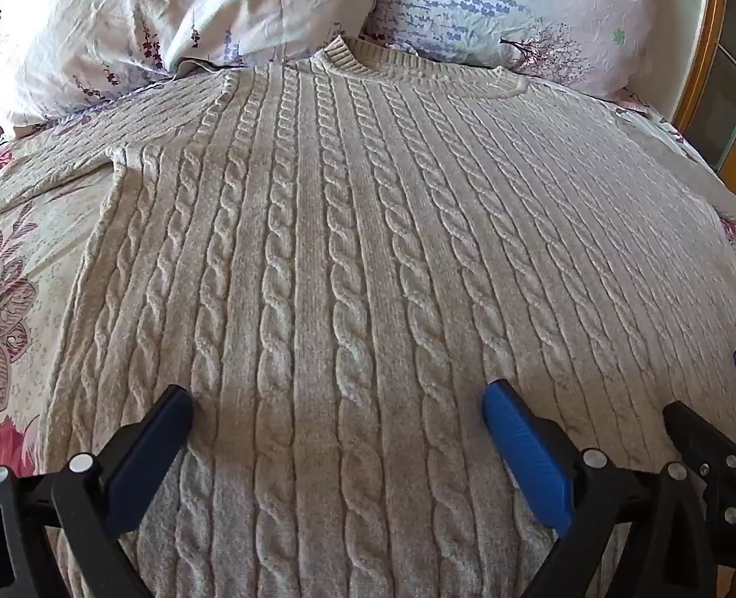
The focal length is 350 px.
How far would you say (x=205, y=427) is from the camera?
0.098 meters

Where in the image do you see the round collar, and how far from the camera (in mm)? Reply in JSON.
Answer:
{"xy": [363, 61], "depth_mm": 299}

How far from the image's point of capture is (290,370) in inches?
4.38

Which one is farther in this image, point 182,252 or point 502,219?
point 502,219

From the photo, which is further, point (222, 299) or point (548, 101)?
point (548, 101)

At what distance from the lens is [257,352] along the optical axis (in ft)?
0.379

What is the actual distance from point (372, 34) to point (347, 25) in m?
0.059

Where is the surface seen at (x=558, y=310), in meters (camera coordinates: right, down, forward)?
(0.083, 0.005, 0.134)

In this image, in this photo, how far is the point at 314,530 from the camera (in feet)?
0.270

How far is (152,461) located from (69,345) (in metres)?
0.078

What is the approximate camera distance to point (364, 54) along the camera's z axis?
299 millimetres

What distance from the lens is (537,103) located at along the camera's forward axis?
280mm

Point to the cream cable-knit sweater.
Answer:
(329, 239)

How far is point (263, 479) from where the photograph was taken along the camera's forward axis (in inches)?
3.55

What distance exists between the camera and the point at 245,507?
8.4 centimetres

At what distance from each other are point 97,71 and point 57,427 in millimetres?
376

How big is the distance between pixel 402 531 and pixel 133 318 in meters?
0.123

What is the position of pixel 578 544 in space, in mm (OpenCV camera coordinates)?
(39, 44, 42)

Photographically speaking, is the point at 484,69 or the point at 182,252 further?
the point at 484,69
